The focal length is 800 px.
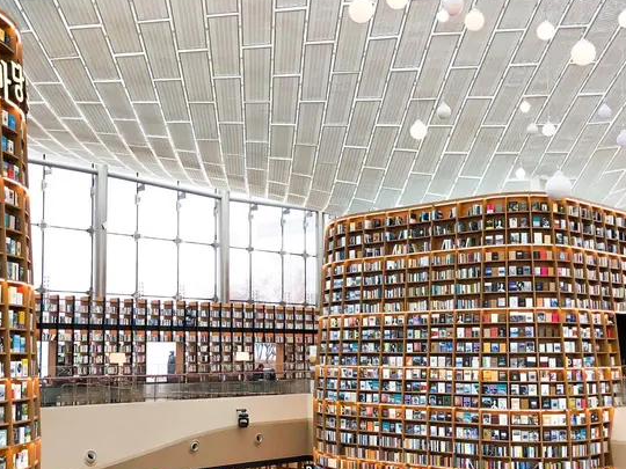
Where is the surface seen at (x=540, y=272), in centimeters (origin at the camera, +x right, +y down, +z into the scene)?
(357, 62, 1281)

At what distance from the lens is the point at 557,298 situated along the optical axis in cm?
1271

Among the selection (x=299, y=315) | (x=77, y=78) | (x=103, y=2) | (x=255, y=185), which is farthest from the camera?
(x=299, y=315)

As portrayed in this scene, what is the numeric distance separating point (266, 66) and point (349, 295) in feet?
16.2

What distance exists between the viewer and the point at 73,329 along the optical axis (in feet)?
64.5

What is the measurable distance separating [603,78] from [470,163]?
171 inches

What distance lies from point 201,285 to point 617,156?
1222cm

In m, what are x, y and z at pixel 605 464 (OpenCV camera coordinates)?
(4.66, 3.69, 12.81)

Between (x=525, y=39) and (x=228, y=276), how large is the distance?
15.1 m

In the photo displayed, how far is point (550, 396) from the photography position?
1251cm

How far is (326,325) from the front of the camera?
14.9 metres

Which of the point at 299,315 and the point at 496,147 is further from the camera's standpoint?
the point at 299,315

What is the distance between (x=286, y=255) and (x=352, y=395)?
40.0 feet

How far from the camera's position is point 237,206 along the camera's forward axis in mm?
25102

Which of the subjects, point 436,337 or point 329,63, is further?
point 436,337

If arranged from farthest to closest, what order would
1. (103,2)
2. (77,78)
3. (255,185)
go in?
(255,185)
(77,78)
(103,2)

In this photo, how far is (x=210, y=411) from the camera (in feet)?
45.9

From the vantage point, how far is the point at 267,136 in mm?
14757

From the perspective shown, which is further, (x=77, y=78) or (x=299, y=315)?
(x=299, y=315)

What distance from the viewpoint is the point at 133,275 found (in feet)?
72.0

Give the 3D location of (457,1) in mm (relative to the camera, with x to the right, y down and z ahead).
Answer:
(887, -1435, 5131)

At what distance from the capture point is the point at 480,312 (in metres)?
13.0

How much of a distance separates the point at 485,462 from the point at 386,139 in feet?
18.9
